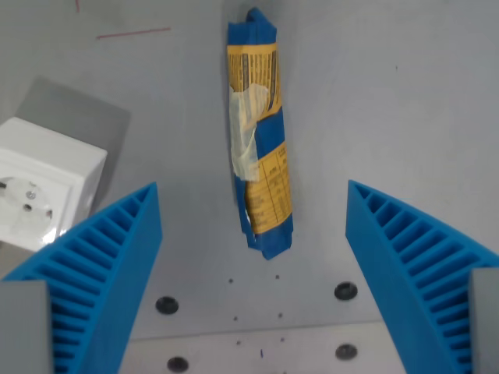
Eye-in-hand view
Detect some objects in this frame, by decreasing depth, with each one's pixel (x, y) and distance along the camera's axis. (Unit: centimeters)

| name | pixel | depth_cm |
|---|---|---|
| blue and yellow wrapper | [265, 207] | 30.2 |
| white power socket | [49, 180] | 27.5 |

